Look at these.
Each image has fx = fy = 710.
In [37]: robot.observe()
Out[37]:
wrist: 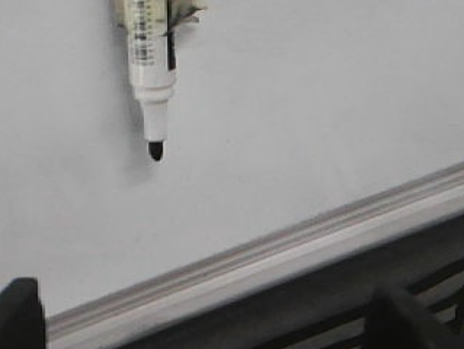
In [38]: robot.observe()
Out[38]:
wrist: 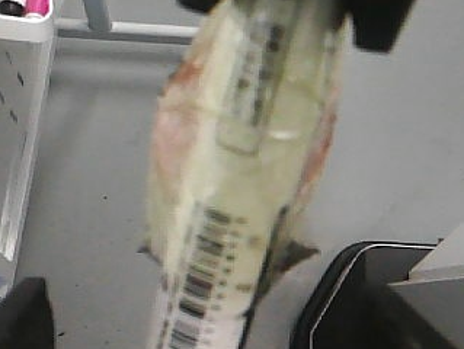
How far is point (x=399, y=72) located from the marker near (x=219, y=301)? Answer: About 1186 millimetres.
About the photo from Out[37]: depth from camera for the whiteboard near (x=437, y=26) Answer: About 263 millimetres.
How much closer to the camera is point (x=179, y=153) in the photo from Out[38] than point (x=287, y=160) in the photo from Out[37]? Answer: 167 millimetres.
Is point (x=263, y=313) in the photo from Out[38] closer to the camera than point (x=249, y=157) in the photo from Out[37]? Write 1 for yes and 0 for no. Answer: 0
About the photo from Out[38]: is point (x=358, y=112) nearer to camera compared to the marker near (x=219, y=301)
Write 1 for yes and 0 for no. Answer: 0
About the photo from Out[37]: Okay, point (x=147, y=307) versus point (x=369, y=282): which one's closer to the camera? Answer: Point (x=147, y=307).
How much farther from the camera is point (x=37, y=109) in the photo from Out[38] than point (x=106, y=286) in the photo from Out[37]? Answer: 462 millimetres.
